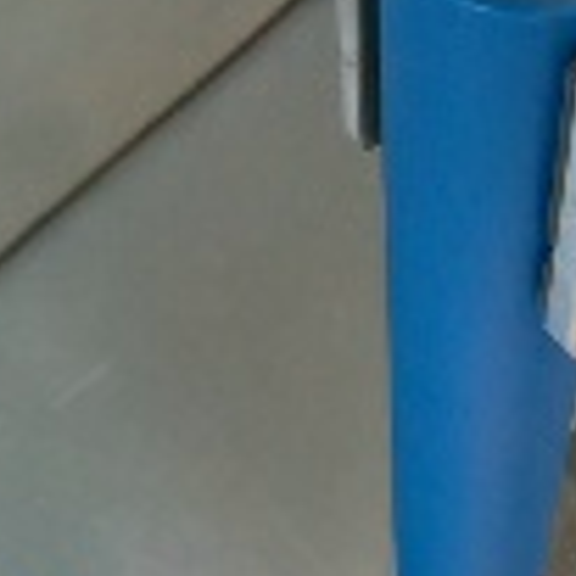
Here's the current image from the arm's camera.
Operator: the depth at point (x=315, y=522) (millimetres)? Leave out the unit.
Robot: 393
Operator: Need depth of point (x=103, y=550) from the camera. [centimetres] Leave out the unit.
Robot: 39.7
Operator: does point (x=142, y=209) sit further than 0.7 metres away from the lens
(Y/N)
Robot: N
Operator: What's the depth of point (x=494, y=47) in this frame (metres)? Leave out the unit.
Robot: 0.119
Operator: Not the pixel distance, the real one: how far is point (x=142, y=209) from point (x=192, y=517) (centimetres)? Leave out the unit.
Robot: 13.3
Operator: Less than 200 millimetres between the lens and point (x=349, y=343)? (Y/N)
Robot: N
